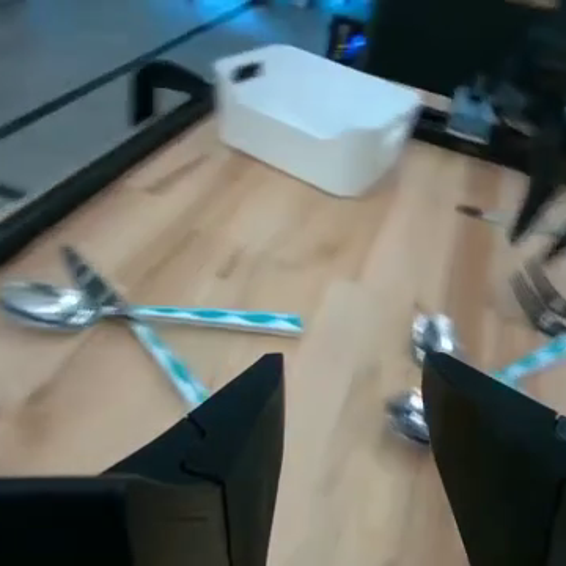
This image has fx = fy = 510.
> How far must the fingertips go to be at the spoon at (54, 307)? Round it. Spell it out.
twenty-eight centimetres
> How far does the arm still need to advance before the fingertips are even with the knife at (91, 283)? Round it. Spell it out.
twenty-five centimetres
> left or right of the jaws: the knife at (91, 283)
left
